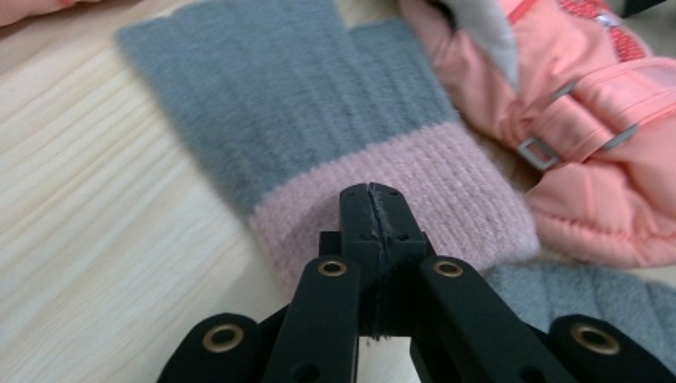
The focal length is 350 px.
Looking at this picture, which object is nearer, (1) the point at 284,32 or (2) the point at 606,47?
(2) the point at 606,47

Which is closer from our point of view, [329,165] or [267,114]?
[329,165]

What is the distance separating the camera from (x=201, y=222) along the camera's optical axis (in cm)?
11.8

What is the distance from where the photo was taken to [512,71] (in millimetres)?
127

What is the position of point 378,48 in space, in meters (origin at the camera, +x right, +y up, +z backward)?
(0.018, 0.065, -0.157)

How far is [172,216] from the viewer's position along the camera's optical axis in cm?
11.8

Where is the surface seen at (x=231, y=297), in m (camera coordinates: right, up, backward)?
(-0.034, -0.034, -0.110)

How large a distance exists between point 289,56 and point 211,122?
0.153ft

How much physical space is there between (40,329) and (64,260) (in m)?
0.020

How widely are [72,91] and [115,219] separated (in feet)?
0.186

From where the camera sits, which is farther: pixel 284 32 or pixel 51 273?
pixel 284 32

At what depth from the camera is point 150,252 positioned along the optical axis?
0.112 meters

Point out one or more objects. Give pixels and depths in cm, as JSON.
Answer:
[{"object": "grey knit glove", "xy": [337, 173], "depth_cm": 11.4}]

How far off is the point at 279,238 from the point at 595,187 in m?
0.103

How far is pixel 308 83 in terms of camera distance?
0.147 meters

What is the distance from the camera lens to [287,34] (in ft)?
0.523

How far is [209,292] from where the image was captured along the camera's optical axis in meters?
0.110

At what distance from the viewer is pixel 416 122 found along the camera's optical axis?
135 millimetres
